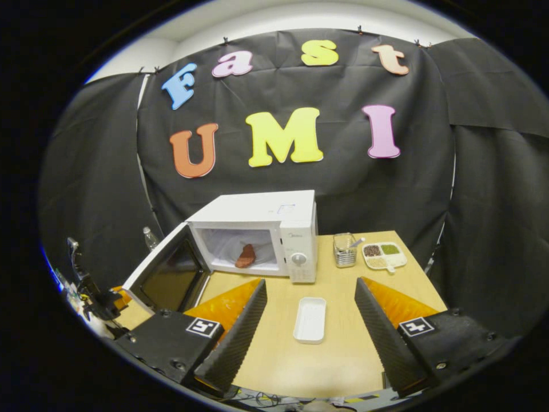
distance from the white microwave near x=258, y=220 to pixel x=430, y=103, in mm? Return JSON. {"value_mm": 1053}
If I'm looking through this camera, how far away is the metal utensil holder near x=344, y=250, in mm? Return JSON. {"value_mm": 585}
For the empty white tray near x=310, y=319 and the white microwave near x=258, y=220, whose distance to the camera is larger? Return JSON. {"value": "white microwave"}
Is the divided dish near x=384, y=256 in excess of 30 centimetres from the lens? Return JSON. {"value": true}
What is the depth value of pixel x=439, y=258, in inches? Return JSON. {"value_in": 31.2}
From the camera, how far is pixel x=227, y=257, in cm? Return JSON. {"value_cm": 67.9}
